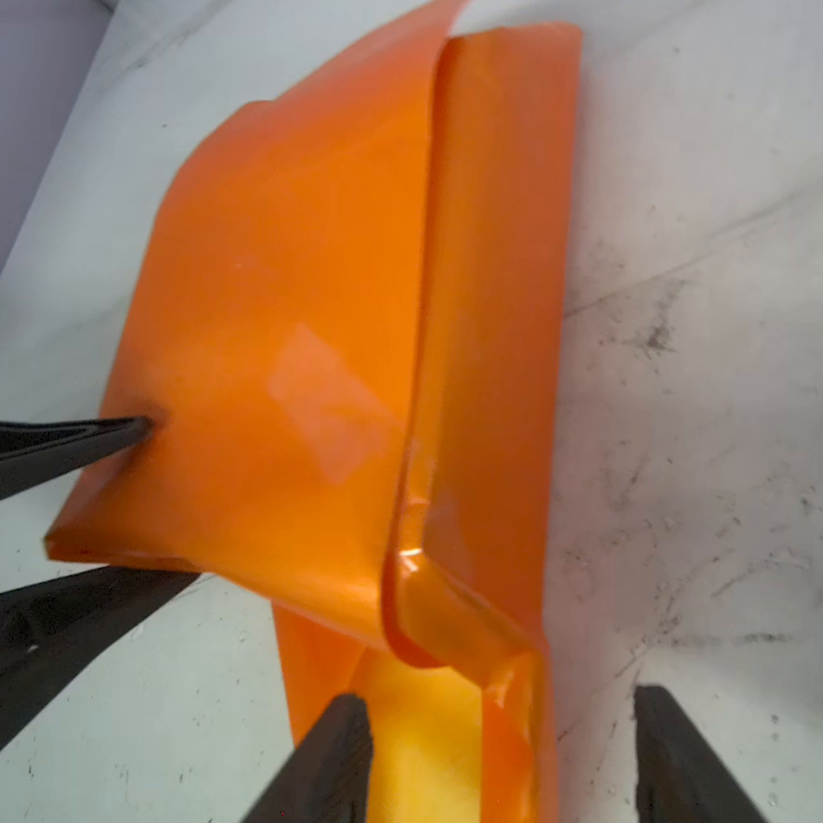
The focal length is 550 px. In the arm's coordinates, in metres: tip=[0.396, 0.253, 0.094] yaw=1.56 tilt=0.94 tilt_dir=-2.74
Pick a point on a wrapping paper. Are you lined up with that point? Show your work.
Wrapping paper: pixel (296, 335)
Going straight down, the gripper lands at: (623, 688)
Error right in the picture ≈ -0.057 m
Error up in the picture ≈ 0.080 m
Picture right, in the arm's axes = (cos(yaw), sin(yaw)) = (cos(1.56), sin(1.56)) = (0.011, 1.000)
Picture up, in the arm's axes = (-sin(yaw), cos(yaw)) = (-1.000, 0.011)
Move = error right × picture right + error up × picture up = -0.057 × (0.011, 1.000) + 0.080 × (-1.000, 0.011) = (-0.081, -0.056) m
Goal = tip + move = (0.396, 0.253) + (-0.081, -0.056) = (0.315, 0.197) m
Length of the move = √((-0.081)² + (-0.056)²) = 0.098 m
Lined up (within 0.02 m)? 0.098 ≥ 0.02, so no
